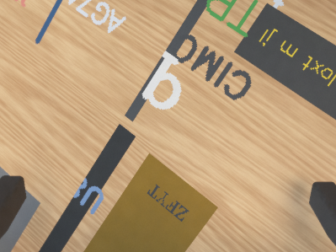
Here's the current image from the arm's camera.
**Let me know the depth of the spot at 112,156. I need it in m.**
0.209 m

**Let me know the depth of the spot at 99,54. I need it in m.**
0.209 m

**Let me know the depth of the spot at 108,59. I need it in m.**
0.208 m

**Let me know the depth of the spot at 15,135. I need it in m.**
0.229 m

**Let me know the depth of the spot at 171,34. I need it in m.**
0.196 m

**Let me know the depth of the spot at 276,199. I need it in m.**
0.183 m

